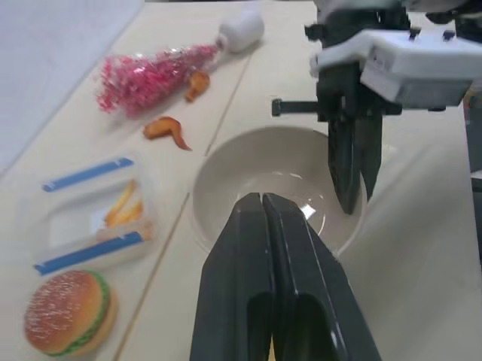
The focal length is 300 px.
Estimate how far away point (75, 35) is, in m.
0.608
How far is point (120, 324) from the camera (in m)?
0.333
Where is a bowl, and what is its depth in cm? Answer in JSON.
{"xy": [282, 161], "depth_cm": 24.5}
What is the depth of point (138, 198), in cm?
41.7
